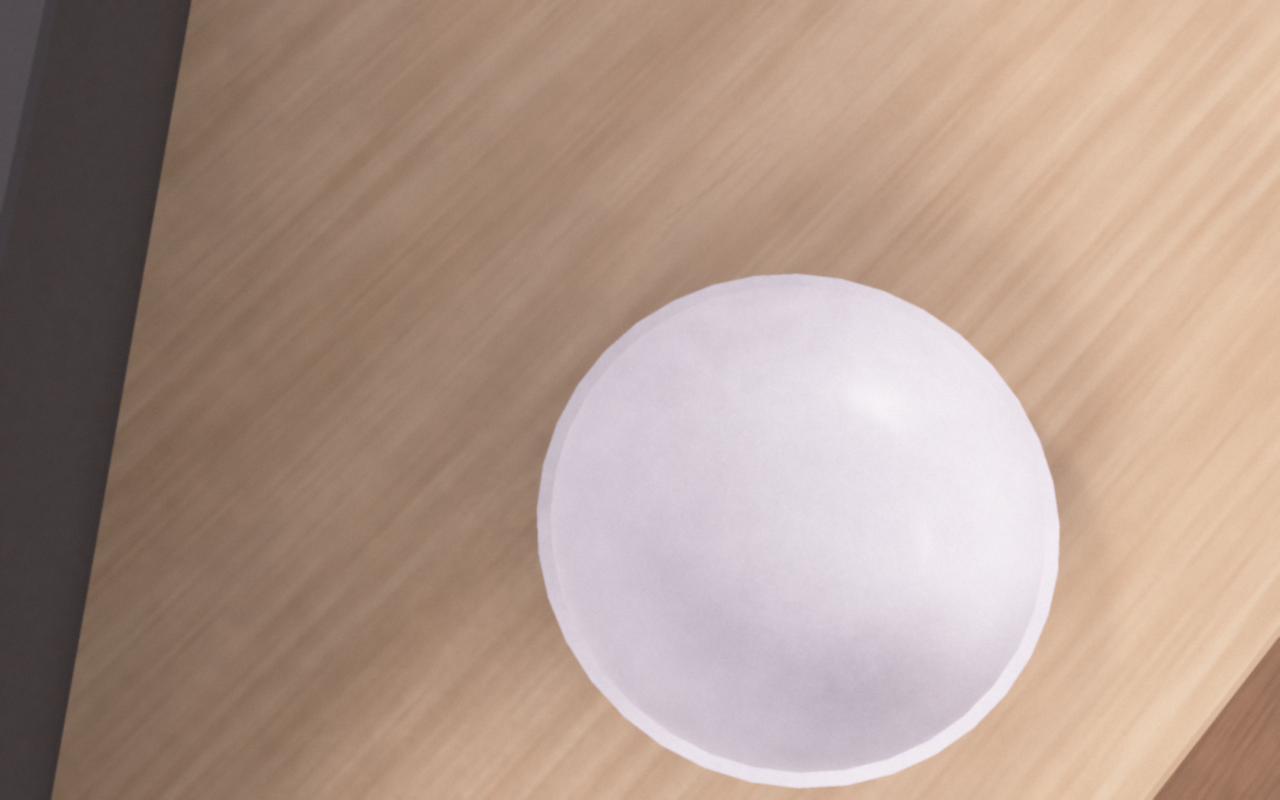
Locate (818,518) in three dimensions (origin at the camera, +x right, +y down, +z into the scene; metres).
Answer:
(0.043, 0.028, 0.352)

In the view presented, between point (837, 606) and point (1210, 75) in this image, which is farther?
point (1210, 75)

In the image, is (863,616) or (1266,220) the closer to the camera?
(863,616)

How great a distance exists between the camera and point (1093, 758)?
1.119ft

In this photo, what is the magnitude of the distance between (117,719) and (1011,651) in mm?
203

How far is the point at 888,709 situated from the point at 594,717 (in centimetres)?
6.8

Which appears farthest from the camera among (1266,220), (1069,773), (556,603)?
(1266,220)

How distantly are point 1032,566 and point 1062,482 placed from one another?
42 mm

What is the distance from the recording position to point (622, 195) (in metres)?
0.380

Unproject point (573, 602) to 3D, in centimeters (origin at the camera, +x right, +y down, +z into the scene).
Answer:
(-1.5, 4.5, 32.4)

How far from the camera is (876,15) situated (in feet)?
1.302

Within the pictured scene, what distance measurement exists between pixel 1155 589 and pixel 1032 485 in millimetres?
51

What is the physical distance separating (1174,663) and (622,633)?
0.432ft

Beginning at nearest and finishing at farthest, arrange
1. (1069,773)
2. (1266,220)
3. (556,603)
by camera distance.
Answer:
(556,603) → (1069,773) → (1266,220)

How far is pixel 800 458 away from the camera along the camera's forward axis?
1.169 feet

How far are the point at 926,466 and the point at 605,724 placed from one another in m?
0.097

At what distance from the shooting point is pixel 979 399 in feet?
1.108

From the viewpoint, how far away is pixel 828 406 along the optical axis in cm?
35.8

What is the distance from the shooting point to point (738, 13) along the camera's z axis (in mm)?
396

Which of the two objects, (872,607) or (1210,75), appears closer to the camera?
(872,607)

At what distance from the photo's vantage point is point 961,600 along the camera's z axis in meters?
0.339

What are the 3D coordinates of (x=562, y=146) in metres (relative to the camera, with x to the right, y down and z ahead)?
(-0.020, -0.066, 0.384)

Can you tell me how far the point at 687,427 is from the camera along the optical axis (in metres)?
0.355
